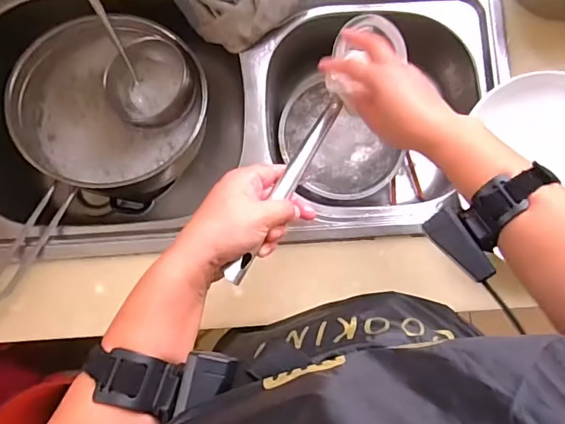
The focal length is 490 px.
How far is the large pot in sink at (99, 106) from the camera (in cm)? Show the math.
Edge pixels: (3, 106), (207, 106)
True size ≈ 28.9 cm
Apparent size = 207 - 3 = 204 px
Depth = focal length × true size / apparent size = 490 × 28.9 / 204 = 69.4 cm
